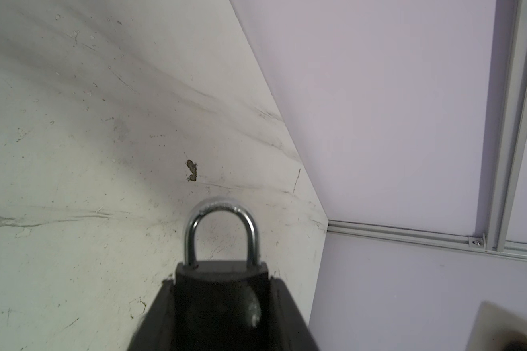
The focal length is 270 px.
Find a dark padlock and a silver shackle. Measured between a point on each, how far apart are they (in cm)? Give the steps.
Dark padlock: at (221, 290), depth ≈ 8.4 cm
Silver shackle: at (216, 203), depth ≈ 8.8 cm
Offset across the image ≈ 2.4 cm
Depth offset = 8.8 − 8.4 = 0.4 cm
Distance = √(offset across the image² + depth offset²) = √(2.4² + 0.4²) = 2.4 cm
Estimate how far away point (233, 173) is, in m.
0.466
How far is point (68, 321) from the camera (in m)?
0.251
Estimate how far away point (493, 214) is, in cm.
57.9
